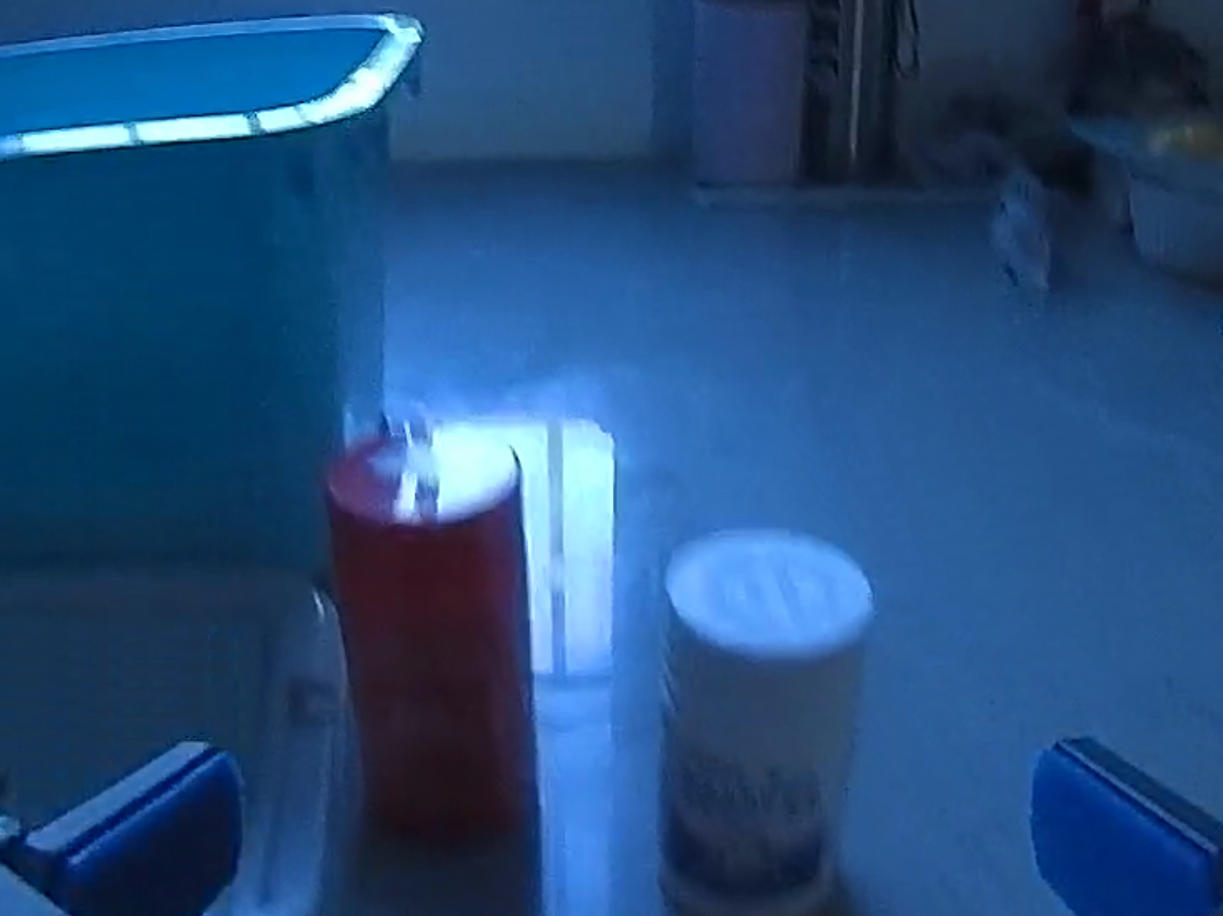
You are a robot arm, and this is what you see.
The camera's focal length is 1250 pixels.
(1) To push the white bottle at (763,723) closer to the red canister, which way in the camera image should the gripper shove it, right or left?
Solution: left
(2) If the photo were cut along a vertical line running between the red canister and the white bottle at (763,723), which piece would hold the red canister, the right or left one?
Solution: left
